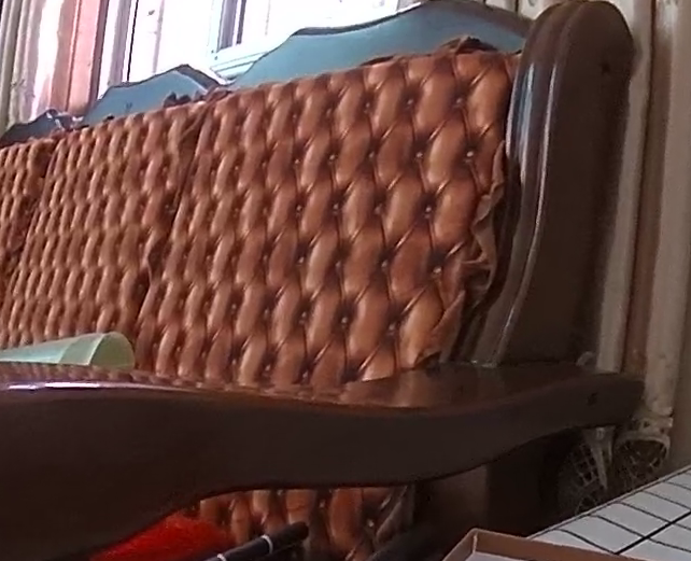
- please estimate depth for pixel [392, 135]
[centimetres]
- Around 73.0 cm.
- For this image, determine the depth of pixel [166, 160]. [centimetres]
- Around 103.1 cm.
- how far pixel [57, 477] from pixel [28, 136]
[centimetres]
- Around 145.2 cm.
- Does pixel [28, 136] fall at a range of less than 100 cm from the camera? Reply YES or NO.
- NO.
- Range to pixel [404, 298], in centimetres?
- Around 65.7 cm.
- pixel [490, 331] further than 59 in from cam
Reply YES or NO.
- NO.
